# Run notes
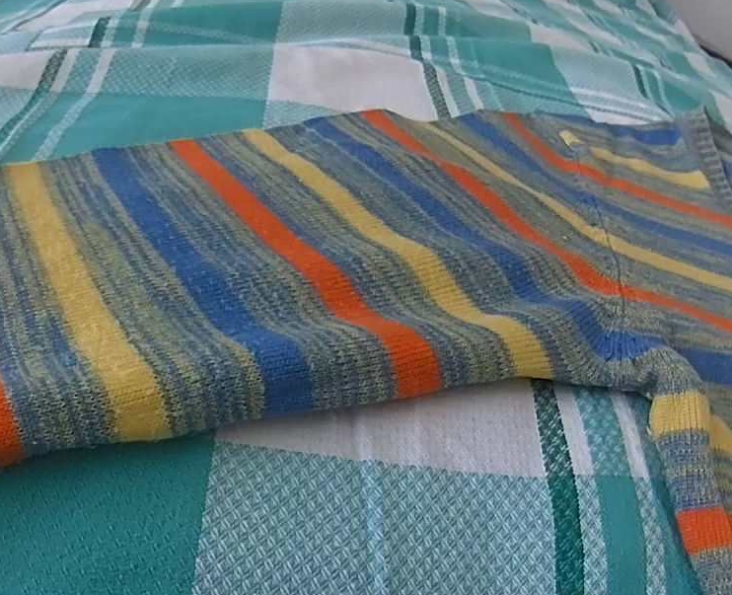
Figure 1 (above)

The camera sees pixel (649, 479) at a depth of 12.6 centimetres.
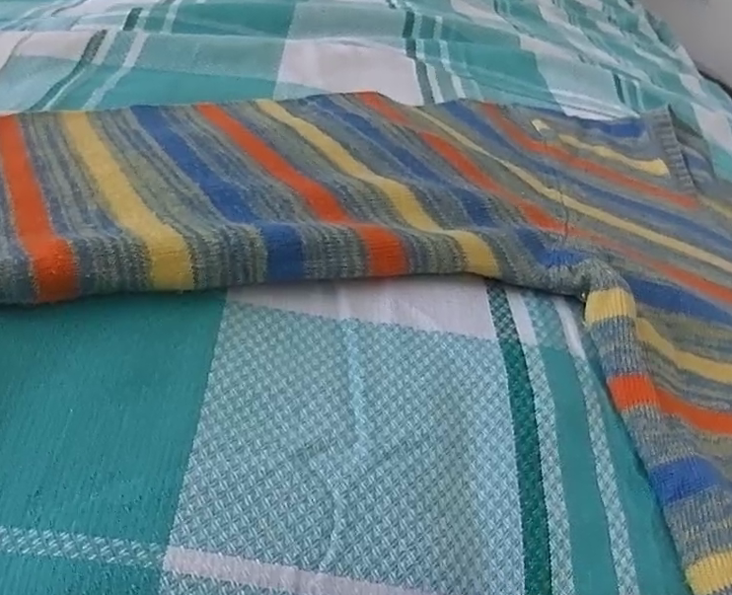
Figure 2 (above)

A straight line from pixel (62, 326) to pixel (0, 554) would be 6.0 centimetres long.
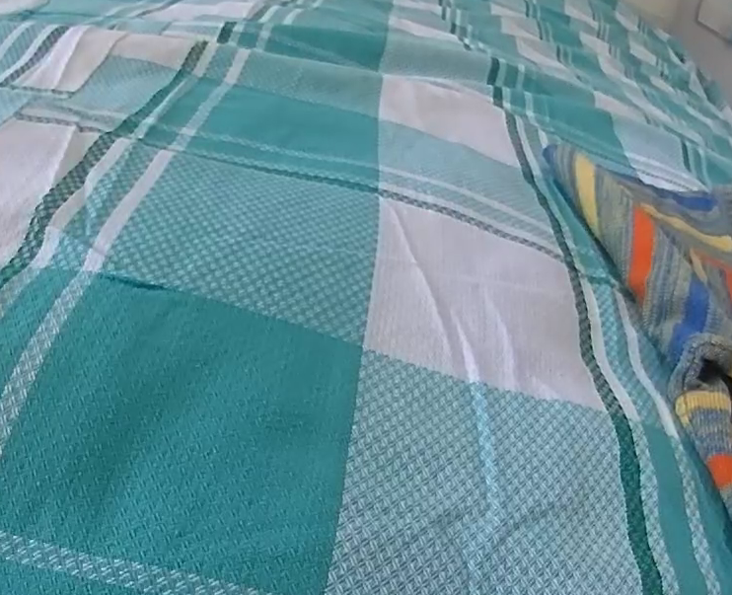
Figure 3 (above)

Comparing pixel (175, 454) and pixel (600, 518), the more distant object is pixel (600, 518).
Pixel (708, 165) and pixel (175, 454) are 48.8 centimetres apart.
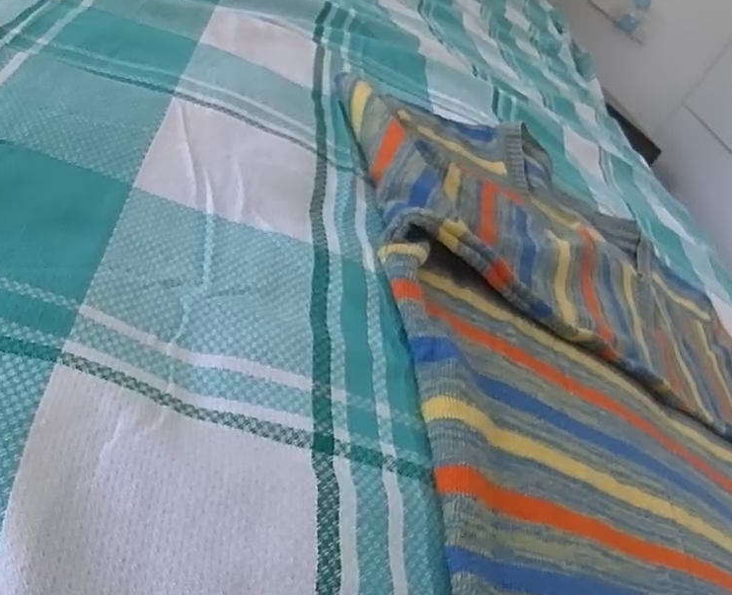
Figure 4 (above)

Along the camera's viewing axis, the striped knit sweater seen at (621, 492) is 23.7 centimetres out.
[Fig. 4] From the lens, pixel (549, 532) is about 19.0 centimetres away.
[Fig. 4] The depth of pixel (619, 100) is 188.6 centimetres.
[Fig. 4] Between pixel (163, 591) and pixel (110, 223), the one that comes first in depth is pixel (163, 591).
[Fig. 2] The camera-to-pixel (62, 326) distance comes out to 12.8 centimetres.
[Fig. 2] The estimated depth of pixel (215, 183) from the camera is 17.9 centimetres.
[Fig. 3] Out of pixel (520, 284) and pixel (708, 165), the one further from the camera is pixel (708, 165).
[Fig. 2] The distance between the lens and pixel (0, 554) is 8.2 centimetres.
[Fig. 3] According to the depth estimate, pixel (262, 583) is 9.3 centimetres from the camera.
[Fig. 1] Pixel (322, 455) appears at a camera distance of 11.4 centimetres.
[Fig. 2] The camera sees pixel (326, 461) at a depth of 11.8 centimetres.
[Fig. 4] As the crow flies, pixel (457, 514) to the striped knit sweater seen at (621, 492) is 10.9 centimetres.
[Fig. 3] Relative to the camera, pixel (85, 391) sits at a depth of 11.4 centimetres.
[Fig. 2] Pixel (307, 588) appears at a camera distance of 9.4 centimetres.
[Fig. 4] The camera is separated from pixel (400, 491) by 17.1 centimetres.
